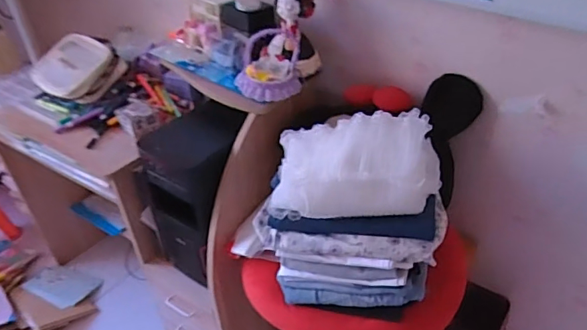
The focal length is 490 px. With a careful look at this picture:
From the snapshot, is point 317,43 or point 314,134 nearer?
point 314,134

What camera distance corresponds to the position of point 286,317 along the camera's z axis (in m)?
1.140

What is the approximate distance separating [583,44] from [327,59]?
0.624 m

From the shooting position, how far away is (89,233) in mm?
2097

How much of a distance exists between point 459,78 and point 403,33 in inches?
7.12

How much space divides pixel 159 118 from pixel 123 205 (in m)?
0.254

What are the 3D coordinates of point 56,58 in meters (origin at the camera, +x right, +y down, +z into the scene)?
(-0.681, -0.303, 1.531)

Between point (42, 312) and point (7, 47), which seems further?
point (7, 47)

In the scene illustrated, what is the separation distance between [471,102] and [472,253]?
0.458m

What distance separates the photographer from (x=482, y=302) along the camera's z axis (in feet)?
4.665

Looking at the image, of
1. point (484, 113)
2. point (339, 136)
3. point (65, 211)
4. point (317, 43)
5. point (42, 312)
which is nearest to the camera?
point (339, 136)

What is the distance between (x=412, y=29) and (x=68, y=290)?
1.594 m

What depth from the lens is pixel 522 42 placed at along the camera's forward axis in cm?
101.4

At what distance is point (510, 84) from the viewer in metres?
1.070

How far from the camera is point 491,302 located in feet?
4.601

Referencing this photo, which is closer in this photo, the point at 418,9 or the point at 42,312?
the point at 418,9

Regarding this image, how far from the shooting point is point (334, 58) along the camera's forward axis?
1.321 metres

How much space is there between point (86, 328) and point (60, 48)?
3.166 ft

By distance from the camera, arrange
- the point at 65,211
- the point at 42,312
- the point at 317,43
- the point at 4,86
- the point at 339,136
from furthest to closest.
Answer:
the point at 65,211, the point at 42,312, the point at 4,86, the point at 317,43, the point at 339,136

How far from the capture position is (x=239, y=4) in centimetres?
124.6

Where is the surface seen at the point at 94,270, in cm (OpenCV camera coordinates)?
(-82.2, 44.7, 210.2)

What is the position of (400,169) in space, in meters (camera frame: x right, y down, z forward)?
(0.204, 0.008, 0.910)

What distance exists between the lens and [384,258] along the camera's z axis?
3.074 feet
